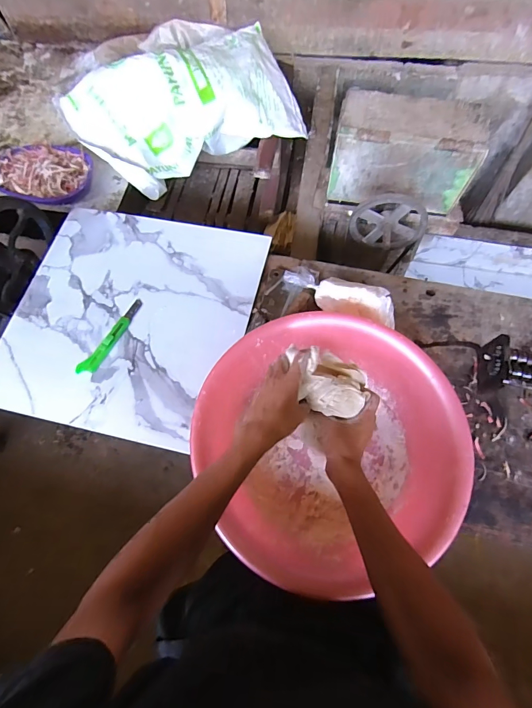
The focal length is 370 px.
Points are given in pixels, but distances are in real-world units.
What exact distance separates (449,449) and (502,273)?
1.573 meters

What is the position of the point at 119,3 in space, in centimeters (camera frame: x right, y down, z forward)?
(-54.6, -130.6, 138.6)

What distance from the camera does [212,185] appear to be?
1430 millimetres

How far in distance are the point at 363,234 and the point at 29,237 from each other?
39.70 inches

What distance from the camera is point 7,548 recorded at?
54.93 inches

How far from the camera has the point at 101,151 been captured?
1186 millimetres

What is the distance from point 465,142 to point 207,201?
87.0 cm

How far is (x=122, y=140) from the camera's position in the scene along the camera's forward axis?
117.2 centimetres

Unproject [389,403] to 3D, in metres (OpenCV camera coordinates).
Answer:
(0.227, 0.091, 0.683)

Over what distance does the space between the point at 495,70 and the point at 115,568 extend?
6.496 feet

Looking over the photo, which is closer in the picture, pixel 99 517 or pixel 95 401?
pixel 95 401

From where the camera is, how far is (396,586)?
0.398 m

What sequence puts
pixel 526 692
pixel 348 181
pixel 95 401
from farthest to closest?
pixel 526 692 → pixel 348 181 → pixel 95 401

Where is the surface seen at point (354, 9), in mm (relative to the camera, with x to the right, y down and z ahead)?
(318, -1242, 1343)

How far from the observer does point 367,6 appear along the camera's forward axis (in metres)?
1.331

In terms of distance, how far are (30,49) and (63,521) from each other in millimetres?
1886

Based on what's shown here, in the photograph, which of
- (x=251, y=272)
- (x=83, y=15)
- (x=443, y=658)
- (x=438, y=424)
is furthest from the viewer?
(x=83, y=15)

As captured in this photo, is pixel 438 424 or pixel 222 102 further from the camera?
pixel 222 102

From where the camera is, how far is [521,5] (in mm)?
1298

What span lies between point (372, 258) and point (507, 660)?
57.73 inches

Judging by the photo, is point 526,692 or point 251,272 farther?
point 526,692

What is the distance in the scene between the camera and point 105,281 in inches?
32.07

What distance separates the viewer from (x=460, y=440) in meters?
0.563
